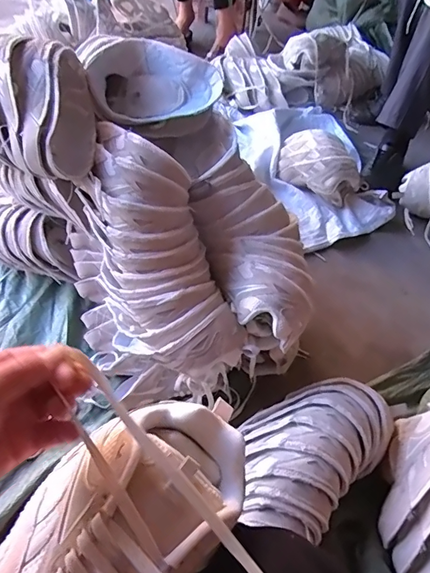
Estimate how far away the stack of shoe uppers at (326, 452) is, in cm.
63.8
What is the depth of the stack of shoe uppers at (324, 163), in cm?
121.1
